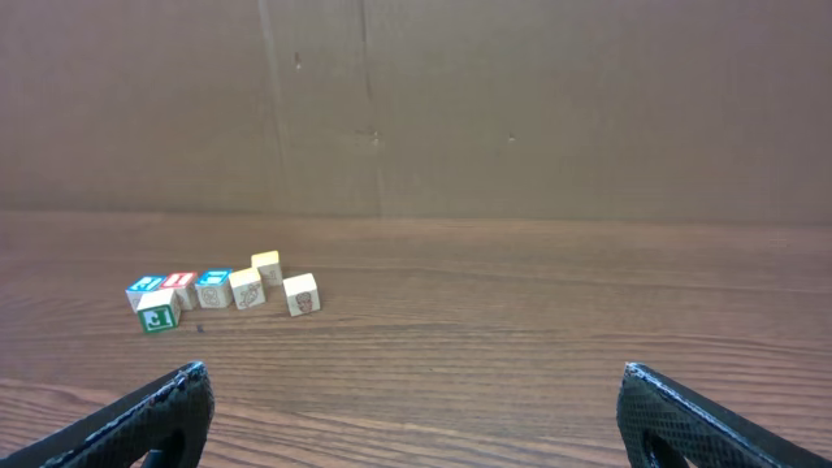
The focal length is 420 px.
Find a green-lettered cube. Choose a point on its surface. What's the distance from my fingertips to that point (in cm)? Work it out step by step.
Where the fingertips would meet: pixel (411, 387), depth ≈ 9.5 cm
Green-lettered cube: pixel (160, 311), depth ≈ 41.6 cm
Ahead = object depth - fingertip depth = 41.6 - 9.5 = 32.1 cm
Right of the fingertips ≈ -25.0 cm
Down from the fingertips ≈ 4.4 cm
Total distance = √(ahead² + right² + down²) = √(32.1² + (-25.0)² + 4.4²) = 40.9 cm
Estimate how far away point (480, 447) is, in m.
0.286
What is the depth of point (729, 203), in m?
0.560
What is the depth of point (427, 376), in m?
0.349
